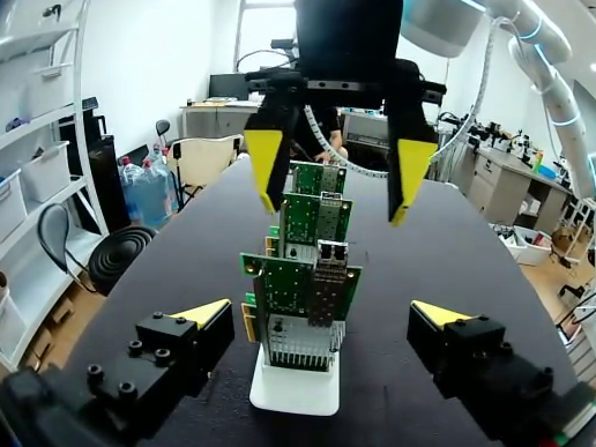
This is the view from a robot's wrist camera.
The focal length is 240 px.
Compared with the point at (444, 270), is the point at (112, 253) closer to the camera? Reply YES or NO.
NO
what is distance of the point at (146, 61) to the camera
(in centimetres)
approx. 162.4 centimetres
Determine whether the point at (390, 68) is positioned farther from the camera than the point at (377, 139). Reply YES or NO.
NO
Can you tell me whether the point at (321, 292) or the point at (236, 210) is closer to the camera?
the point at (321, 292)
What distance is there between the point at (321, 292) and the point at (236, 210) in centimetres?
approx. 35.9 centimetres
